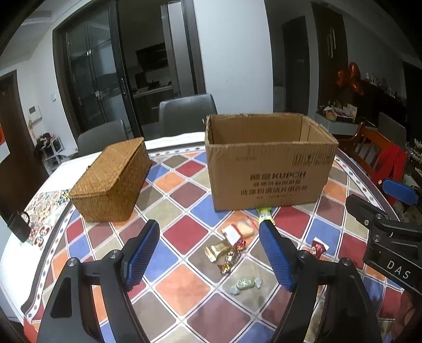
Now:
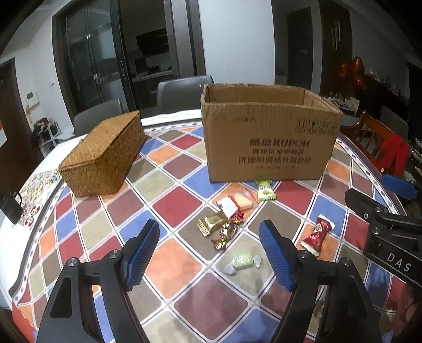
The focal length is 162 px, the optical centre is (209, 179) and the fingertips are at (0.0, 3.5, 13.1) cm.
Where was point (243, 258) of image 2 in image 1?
[245, 280]
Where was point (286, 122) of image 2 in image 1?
[284, 158]
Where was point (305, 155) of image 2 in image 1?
[302, 184]
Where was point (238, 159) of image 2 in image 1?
[240, 192]
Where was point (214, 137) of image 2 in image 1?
[218, 174]
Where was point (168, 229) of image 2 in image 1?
[179, 255]
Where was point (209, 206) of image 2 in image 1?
[215, 235]
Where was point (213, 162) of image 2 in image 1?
[217, 193]
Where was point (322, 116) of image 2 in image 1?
[318, 149]
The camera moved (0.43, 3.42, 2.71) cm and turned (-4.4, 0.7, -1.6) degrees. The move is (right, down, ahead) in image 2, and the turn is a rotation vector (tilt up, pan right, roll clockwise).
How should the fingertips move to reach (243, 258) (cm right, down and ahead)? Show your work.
Same point in image 1: (245, 280)
Lens distortion: too large to triangulate
Depth ~ 18.5 cm
Right of the camera ~ 4.3 cm
Down from the camera ~ 10.0 cm
Offset = (right, down, depth) - fingertips = (4.3, 10.0, 18.5) - (0.0, 3.5, 13.1) = (4.3, 6.5, 5.4) cm
Between the fingers? no
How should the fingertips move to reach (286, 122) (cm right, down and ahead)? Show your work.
Same point in image 1: (284, 158)
Lens distortion: too large to triangulate
Depth ~ 20.3 cm
Right of the camera ~ 11.1 cm
Down from the camera ~ -8.2 cm
Offset = (right, down, depth) - fingertips = (11.1, -8.2, 20.3) - (0.0, 3.5, 13.1) = (11.1, -11.7, 7.2) cm
Between the fingers? no
